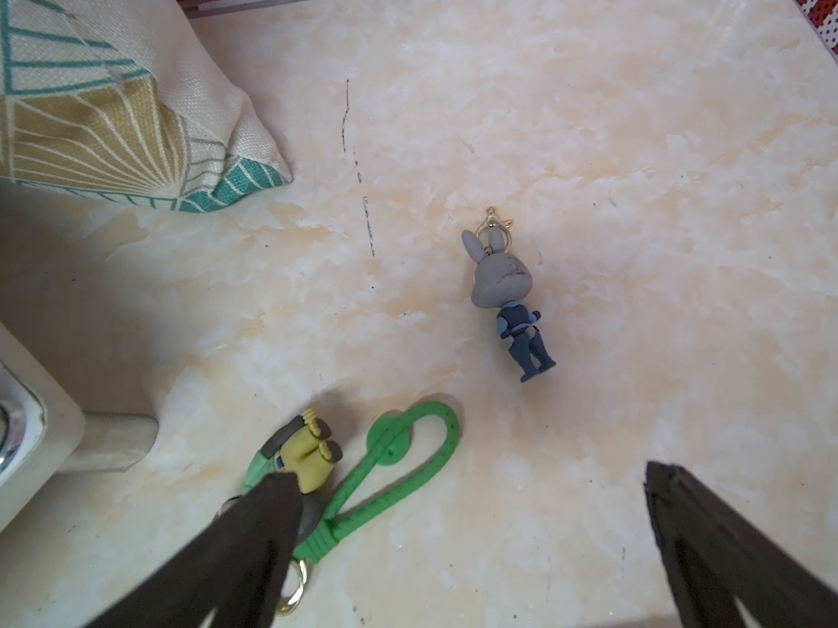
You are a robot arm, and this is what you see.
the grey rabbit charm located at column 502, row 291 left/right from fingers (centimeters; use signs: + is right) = 1.5
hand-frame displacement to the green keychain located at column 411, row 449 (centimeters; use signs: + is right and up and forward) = (-3.2, -7.2, 7.8)
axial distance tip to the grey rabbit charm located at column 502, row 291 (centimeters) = 11.6
